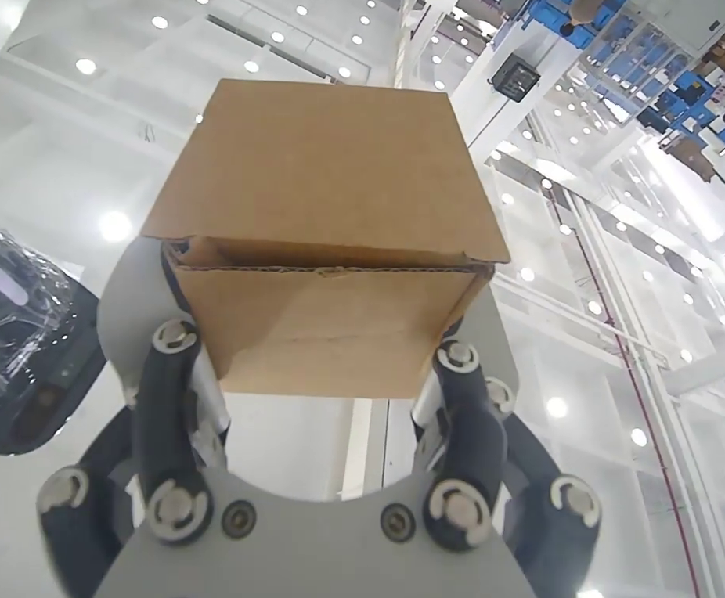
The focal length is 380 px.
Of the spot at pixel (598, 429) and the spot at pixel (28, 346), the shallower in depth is the spot at pixel (28, 346).
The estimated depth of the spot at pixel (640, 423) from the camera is 25 ft.
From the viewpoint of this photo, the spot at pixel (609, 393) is 25 ft away.
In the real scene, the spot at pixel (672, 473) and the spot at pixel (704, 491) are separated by 2 ft, point to point.
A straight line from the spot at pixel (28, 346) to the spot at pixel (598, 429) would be 28 ft long.
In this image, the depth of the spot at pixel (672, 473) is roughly 23 ft.
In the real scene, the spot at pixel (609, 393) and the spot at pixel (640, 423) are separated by 2 ft, point to point.
